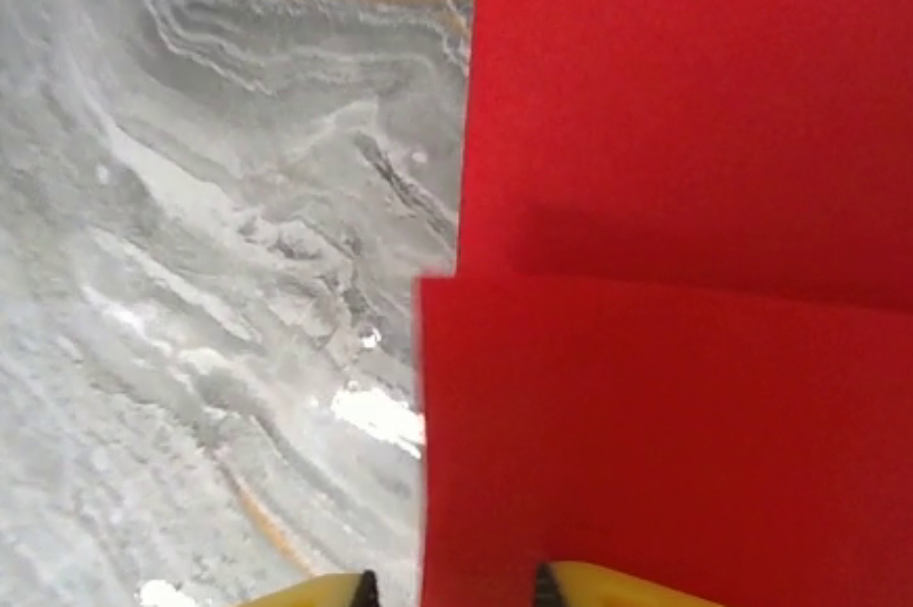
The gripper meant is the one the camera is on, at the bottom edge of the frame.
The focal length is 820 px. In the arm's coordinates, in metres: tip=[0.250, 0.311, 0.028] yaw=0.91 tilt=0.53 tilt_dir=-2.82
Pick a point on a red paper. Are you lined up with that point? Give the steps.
Red paper: pixel (878, 482)
Going straight down, the gripper lands at: (498, 557)
Offset right in the picture ≈ 0.042 m
Offset up in the picture ≈ 0.016 m
Picture right, in the arm's axes = (cos(yaw), sin(yaw)) = (cos(0.91), sin(0.91)) = (0.614, 0.790)
Picture up, in the arm's axes = (-sin(yaw), cos(yaw)) = (-0.790, 0.614)
Move = offset right × picture right + offset up × picture up = 0.042 × (0.614, 0.790) + 0.016 × (-0.790, 0.614) = (0.013, 0.043) m
Target = tip + move = (0.250, 0.311) + (0.013, 0.043) = (0.263, 0.354) m
Length of the move = √(0.013² + 0.043²) = 0.045 m
Lined up (within 0.02 m)? 0.045 ≥ 0.02, so no
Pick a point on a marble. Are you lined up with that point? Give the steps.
Marble: pixel (120, 53)
Going straight down, the gripper lands at: (498, 557)
Offset right in the picture ≈ -0.057 m
Offset up in the picture ≈ 0.066 m
Picture right, in the arm's axes = (cos(yaw), sin(yaw)) = (cos(0.91), sin(0.91)) = (0.614, 0.790)
Picture up, in the arm's axes = (-sin(yaw), cos(yaw)) = (-0.790, 0.614)
Move = offset right × picture right + offset up × picture up = -0.057 × (0.614, 0.790) + 0.066 × (-0.790, 0.614) = (-0.087, -0.005) m
Target = tip + move = (0.250, 0.311) + (-0.087, -0.005) = (0.163, 0.306) m
Length of the move = √((-0.087)² + (-0.005)²) = 0.087 m
Lined up (within 0.02 m)? 0.087 ≥ 0.02, so no
